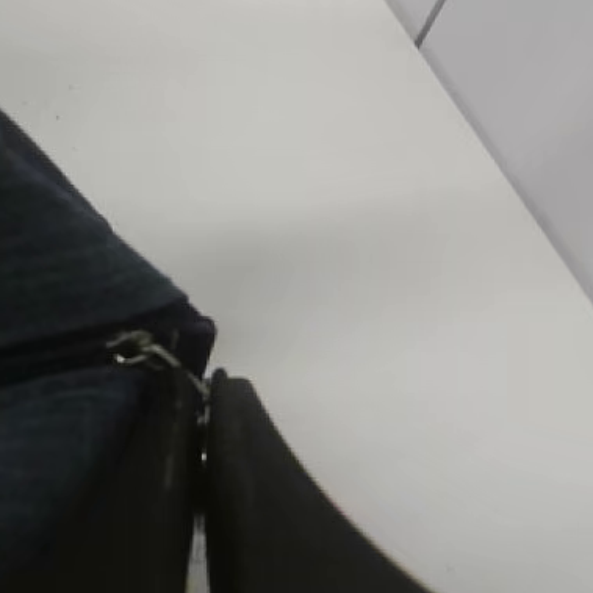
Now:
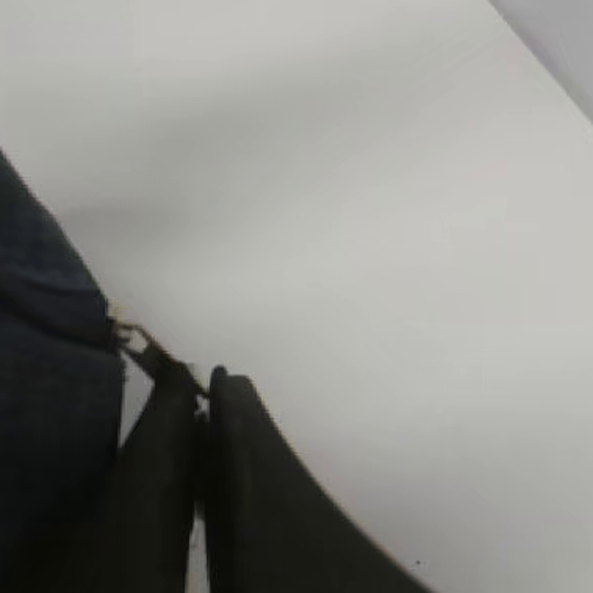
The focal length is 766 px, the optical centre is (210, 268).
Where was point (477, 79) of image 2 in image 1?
[509, 268]
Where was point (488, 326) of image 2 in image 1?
[501, 492]
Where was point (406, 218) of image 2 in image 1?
[437, 384]
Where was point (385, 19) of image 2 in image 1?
[434, 207]
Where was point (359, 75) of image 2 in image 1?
[407, 253]
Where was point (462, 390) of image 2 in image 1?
[473, 547]
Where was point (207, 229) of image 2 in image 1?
[266, 372]
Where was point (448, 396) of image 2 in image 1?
[460, 551]
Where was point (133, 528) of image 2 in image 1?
on the gripper
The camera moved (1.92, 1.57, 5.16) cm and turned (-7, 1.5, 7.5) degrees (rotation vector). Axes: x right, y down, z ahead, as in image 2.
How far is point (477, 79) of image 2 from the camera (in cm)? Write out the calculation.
In image 1: (509, 268)
Lens distortion: small
Corrected for the turn = (509, 268) rotated by (7, -1.5, -7.5) degrees = (480, 137)
Shift in y = 137 - 79 = 58 px
Pixels from centre = 137 - 268 = -131 px
Depth = (focal length · move down - pixels from centre · move ahead) / shift = (766 · 1.57 - (-131) · 5.16) / 58 = (1202.62 - (-675.96)) / 58 = 1878.58 / 58 = 32.4 cm
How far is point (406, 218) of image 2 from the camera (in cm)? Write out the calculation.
In image 1: (437, 384)
Lens distortion: small
Corrected for the turn = (437, 384) rotated by (7, -1.5, -7.5) degrees = (420, 261)
Shift in y = 261 - 218 = 43 px
Pixels from centre = 261 - 268 = -7 px
Depth = (focal length · move down - pixels from centre · move ahead) / shift = (766 · 1.57 - (-7) · 5.16) / 43 = (1202.62 - (-36.12)) / 43 = 1238.74 / 43 = 28.8 cm
